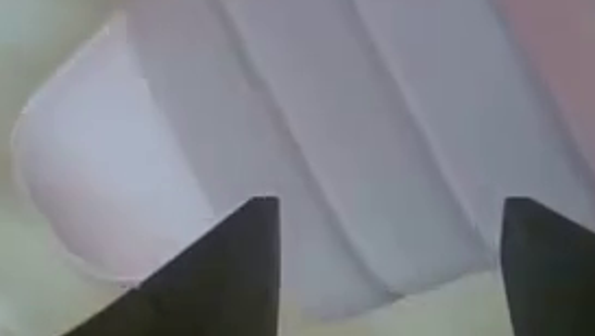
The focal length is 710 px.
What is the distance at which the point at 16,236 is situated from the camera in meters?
0.366

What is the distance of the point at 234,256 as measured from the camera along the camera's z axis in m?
0.081

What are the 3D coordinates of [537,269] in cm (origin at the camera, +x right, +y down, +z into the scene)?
(3.1, 1.3, 9.1)

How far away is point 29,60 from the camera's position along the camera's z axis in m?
0.290

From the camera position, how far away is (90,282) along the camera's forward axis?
1.129ft

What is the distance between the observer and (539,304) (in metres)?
0.091

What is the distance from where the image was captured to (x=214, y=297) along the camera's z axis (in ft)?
0.234

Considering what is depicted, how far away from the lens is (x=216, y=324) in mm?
67

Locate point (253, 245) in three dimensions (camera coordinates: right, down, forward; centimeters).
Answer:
(-0.5, 0.9, 8.5)

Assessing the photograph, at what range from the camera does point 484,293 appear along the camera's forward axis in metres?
0.212

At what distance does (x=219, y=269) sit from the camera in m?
0.078
